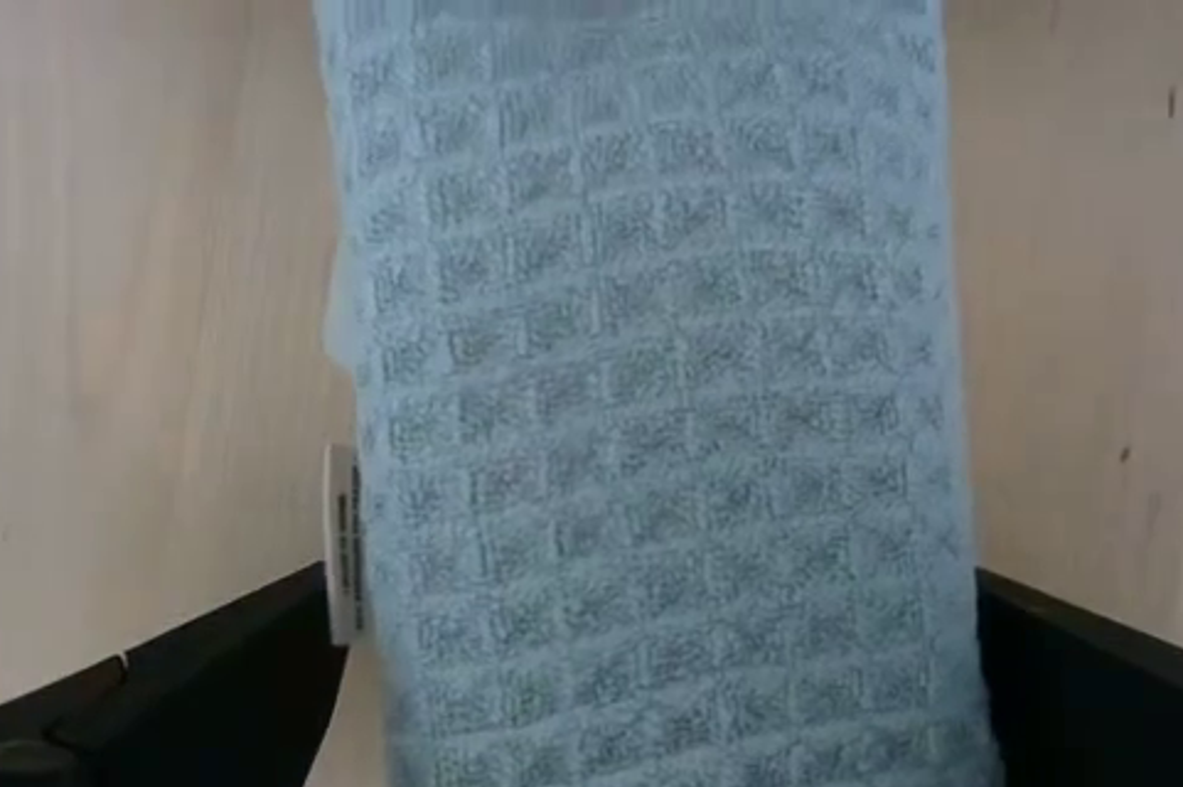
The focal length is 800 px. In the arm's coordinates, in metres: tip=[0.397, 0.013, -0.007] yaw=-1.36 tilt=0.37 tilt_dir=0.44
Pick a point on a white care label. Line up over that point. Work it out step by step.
White care label: at (343, 638)
Where the gripper would land: (633, 588)
Offset right in the image ≈ -0.036 m
Offset up in the image ≈ -0.005 m
Image right, in the arm's axes = (cos(yaw), sin(yaw)) = (cos(-1.36), sin(-1.36)) = (0.209, -0.978)
Image up, in the arm's axes = (-sin(yaw), cos(yaw)) = (0.978, 0.209)
Move = offset right * image right + offset up * image up = -0.036 * (0.209, -0.978) + (-0.005) * (0.978, 0.209) = (-0.012, 0.034) m
Target = tip + move = (0.397, 0.013) + (-0.012, 0.034) = (0.385, 0.047) m
Length of the move = sqrt((-0.012)^2 + 0.034^2) = 0.036 m
Lined up before the move (within 0.02 m)? 0.036 >= 0.02, so no
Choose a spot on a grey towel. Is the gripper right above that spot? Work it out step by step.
Grey towel: at (643, 170)
Where the gripper would land: (633, 588)
Offset right in the image ≈ 0.001 m
Offset up in the image ≈ 0.047 m
Image right, in the arm's axes = (cos(yaw), sin(yaw)) = (cos(-1.36), sin(-1.36)) = (0.209, -0.978)
Image up, in the arm's axes = (-sin(yaw), cos(yaw)) = (0.978, 0.209)
Move = offset right * image right + offset up * image up = 0.001 * (0.209, -0.978) + 0.047 * (0.978, 0.209) = (0.046, 0.009) m
Target = tip + move = (0.397, 0.013) + (0.046, 0.009) = (0.443, 0.022) m
Length of the move = sqrt(0.046^2 + 0.009^2) = 0.047 m
Lined up (within 0.02 m)? 0.047 >= 0.02, so no
